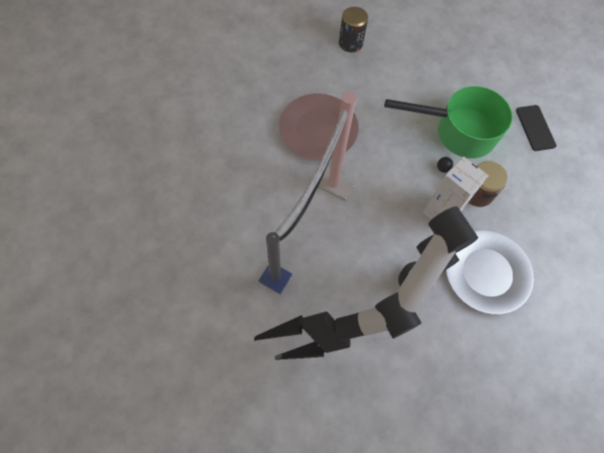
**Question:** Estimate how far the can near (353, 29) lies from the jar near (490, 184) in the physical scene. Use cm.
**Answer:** 57.9

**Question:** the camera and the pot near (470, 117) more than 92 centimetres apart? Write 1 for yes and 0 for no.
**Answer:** 1

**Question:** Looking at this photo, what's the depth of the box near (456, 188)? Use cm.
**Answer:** 108.0

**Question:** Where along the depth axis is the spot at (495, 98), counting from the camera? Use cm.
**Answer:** 131.1

